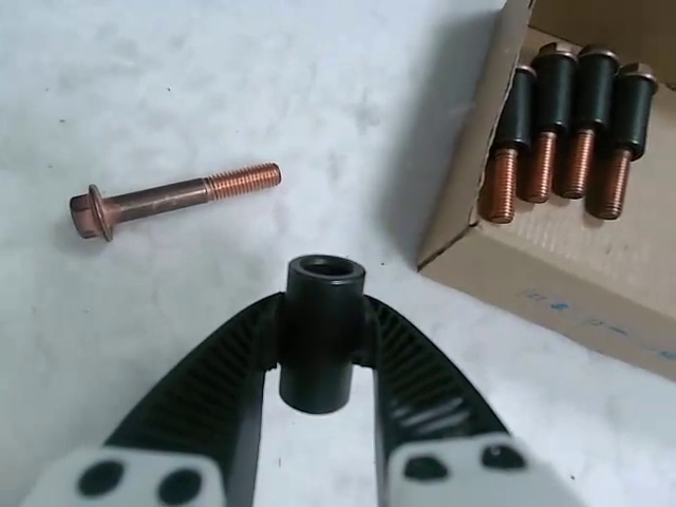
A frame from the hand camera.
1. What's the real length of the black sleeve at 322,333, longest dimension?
~4.2 cm
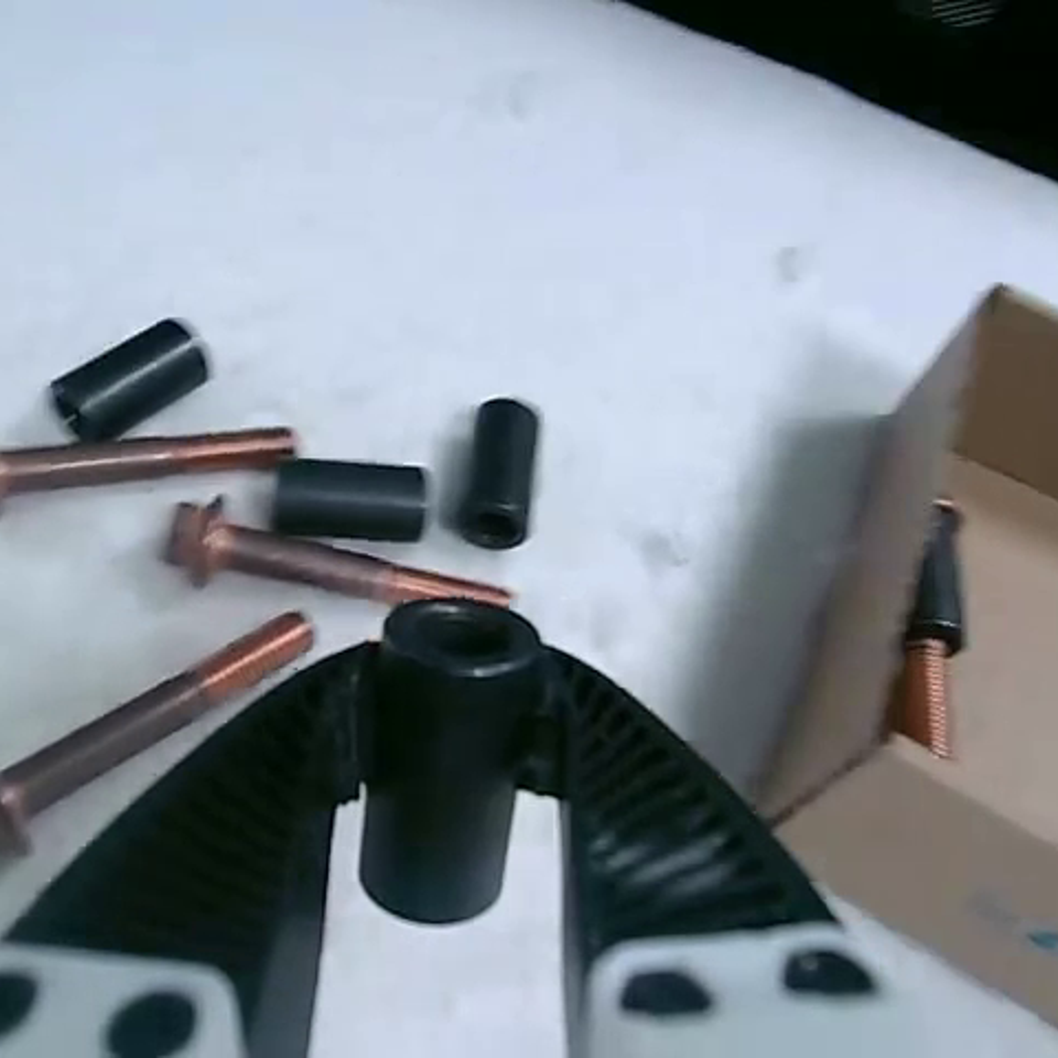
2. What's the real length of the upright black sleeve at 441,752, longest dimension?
~4.4 cm
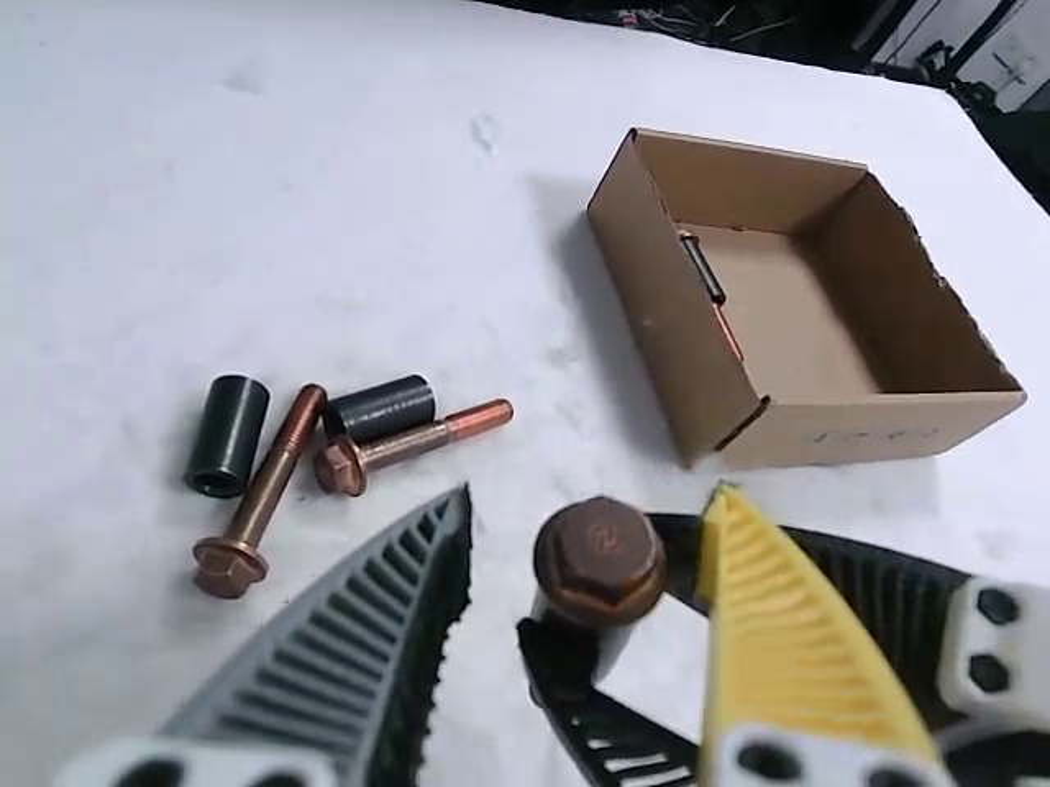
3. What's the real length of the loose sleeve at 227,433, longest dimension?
~3.8 cm
